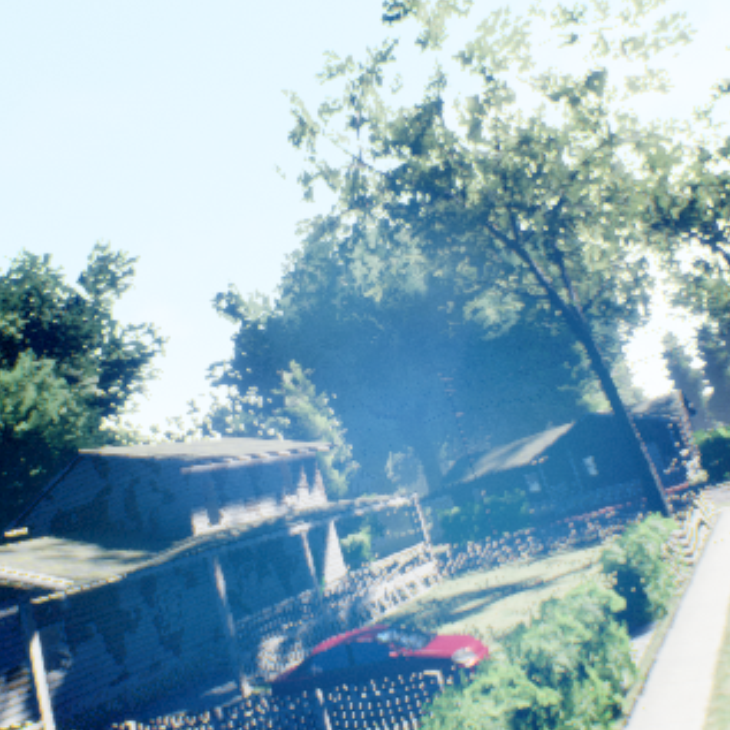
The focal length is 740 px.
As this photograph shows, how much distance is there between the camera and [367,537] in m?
58.8

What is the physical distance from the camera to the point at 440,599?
3044 centimetres

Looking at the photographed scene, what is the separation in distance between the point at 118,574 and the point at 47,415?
715 inches

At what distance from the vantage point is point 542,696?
9.69 meters

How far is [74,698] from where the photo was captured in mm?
23257

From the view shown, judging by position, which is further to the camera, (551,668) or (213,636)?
(213,636)

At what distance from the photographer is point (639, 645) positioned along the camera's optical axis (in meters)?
15.6

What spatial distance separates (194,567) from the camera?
29.4 m

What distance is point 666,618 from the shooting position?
661 inches

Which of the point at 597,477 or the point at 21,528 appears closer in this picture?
the point at 21,528

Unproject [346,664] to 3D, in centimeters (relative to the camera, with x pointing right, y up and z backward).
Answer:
(-43, -658, -1638)

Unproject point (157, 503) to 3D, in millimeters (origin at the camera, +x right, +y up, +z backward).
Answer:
(-8812, -5848, -31208)

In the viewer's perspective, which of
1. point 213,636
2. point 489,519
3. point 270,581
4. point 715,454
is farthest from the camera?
point 489,519

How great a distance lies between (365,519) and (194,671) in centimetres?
3375

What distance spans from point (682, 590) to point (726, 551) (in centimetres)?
452

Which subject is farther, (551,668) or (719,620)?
(719,620)

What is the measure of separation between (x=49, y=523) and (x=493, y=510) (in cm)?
3118

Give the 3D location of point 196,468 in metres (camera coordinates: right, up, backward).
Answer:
(-7.21, -4.42, -31.41)

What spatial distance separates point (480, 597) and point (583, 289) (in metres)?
14.4

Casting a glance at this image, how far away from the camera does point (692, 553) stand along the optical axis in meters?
22.6

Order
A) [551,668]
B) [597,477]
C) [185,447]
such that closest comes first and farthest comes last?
[551,668] < [185,447] < [597,477]

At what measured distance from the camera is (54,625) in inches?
923

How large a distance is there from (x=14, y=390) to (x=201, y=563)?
18.3 m
